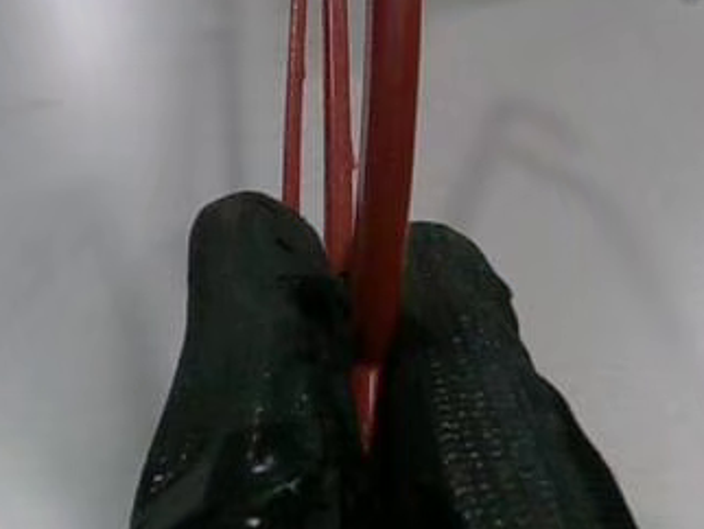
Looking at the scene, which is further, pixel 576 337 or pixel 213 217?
pixel 576 337

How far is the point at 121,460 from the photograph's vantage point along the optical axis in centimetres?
18.1

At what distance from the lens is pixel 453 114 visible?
273 millimetres

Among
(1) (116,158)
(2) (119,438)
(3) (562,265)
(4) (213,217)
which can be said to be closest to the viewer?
(4) (213,217)

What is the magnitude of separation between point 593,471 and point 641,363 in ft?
0.459

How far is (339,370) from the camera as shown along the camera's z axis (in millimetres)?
67

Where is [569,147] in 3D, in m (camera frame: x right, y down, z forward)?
(0.063, -0.034, 0.257)

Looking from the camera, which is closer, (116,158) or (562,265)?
(562,265)

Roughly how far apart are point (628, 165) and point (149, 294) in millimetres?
136

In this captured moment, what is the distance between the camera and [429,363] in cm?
7.0

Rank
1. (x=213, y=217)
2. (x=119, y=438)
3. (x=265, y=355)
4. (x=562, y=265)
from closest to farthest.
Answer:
1. (x=265, y=355)
2. (x=213, y=217)
3. (x=119, y=438)
4. (x=562, y=265)

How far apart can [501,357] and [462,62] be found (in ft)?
0.786

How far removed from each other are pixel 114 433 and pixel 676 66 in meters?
0.211

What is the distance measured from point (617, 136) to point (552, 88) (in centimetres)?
3.1

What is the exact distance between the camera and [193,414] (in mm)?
64

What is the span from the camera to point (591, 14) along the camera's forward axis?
31.7cm

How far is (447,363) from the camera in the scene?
6.9 cm

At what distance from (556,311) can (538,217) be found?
0.034 meters

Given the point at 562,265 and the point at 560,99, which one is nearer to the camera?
the point at 562,265

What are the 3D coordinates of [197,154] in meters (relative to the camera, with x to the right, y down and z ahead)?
(-0.046, -0.034, 0.263)

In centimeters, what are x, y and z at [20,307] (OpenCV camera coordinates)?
(-8.2, 1.1, 21.5)

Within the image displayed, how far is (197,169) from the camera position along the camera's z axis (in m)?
0.257

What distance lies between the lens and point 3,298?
0.712ft
